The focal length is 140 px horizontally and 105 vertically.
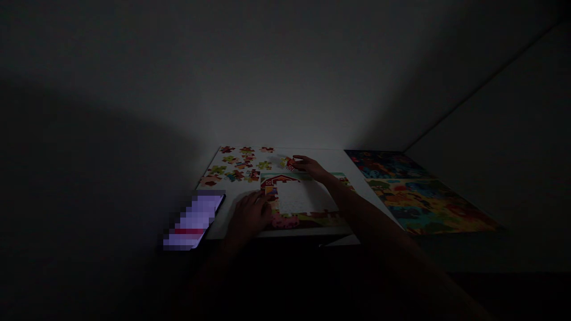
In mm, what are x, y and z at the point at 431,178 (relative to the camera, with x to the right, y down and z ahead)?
(623, 96, 583)

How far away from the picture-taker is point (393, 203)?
43.9 centimetres

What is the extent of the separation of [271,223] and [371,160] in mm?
566

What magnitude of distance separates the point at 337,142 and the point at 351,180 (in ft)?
0.94

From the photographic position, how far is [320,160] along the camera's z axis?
611 mm

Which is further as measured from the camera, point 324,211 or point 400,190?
point 400,190

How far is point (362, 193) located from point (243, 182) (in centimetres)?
39.2

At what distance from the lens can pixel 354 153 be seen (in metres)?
0.68

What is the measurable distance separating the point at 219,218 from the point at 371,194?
1.524 feet

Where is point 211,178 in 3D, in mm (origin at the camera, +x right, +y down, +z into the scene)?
(-235, 77, 456)

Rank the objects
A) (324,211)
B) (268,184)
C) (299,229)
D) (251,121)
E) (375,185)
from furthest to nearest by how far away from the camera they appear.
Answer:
(251,121)
(375,185)
(268,184)
(324,211)
(299,229)

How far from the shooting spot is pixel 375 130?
69.4 cm

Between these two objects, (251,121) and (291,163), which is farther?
(251,121)

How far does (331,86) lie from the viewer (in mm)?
666

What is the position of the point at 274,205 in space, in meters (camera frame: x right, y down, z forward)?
(-0.023, 0.164, 0.390)

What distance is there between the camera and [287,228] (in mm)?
338

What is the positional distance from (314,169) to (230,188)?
0.887 ft

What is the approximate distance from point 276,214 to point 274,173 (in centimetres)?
18.7

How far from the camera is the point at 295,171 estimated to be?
1.611 feet

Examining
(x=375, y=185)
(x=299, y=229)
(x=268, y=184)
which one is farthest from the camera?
(x=375, y=185)

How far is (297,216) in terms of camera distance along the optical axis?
0.37 metres

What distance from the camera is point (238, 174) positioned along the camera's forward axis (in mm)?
480

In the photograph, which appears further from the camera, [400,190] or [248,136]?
[248,136]
